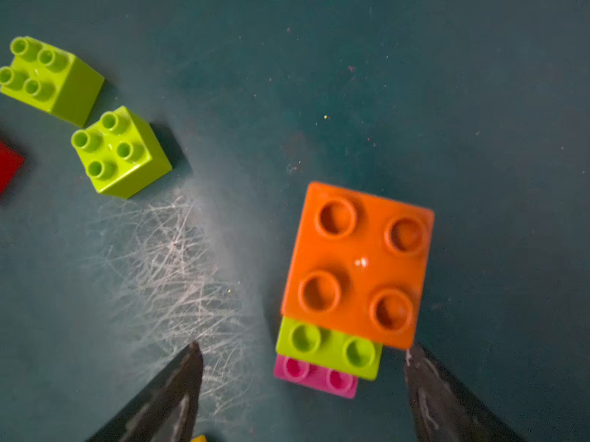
<question>Which would the camera see as farther away: the spot at (499, 184) or the orange square at pixel (359, 265)?</question>
<answer>spot at (499, 184)</answer>
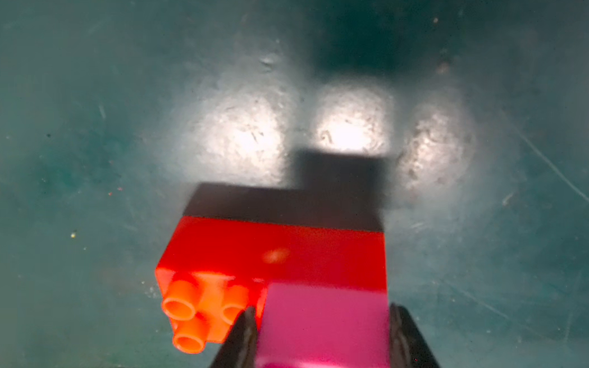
<question>Which would the camera see as farther away: the spot at (86, 281) or the red oblong brick at pixel (272, 259)?</question>
<answer>spot at (86, 281)</answer>
